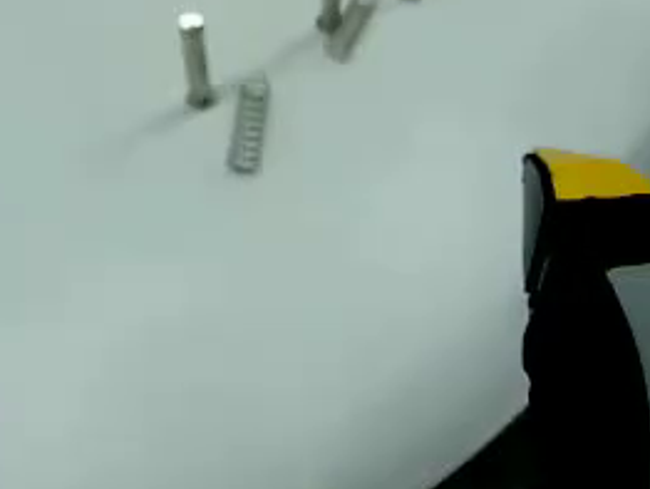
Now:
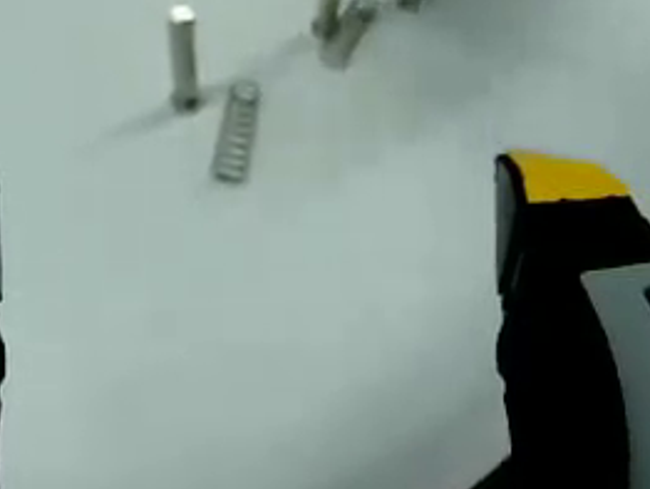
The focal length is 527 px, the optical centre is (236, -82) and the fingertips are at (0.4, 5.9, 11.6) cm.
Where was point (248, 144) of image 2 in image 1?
[260, 137]
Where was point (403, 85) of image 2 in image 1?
[407, 74]
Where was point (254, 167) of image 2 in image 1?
[266, 159]
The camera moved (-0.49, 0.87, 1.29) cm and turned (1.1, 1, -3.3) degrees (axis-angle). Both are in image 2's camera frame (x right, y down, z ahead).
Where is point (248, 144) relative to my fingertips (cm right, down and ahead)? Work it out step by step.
Same point in image 1: (260, 137)
Lens distortion: too large to triangulate
Estimated depth ≈ 23.3 cm
Right of the camera ≈ 0.6 cm
Down from the camera ≈ 10.7 cm
Offset = (right, down, depth) - fingertips = (0.6, 10.7, 23.3) - (0.4, 5.9, 11.6) = (0.2, 4.8, 11.7) cm
Between the fingers? no
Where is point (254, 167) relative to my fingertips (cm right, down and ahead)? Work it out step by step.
Same point in image 1: (266, 159)
Lens distortion: too large to triangulate
Estimated depth ≈ 22.2 cm
Right of the camera ≈ 0.8 cm
Down from the camera ≈ 11.4 cm
Offset = (right, down, depth) - fingertips = (0.8, 11.4, 22.2) - (0.4, 5.9, 11.6) = (0.4, 5.5, 10.6) cm
Between the fingers? no
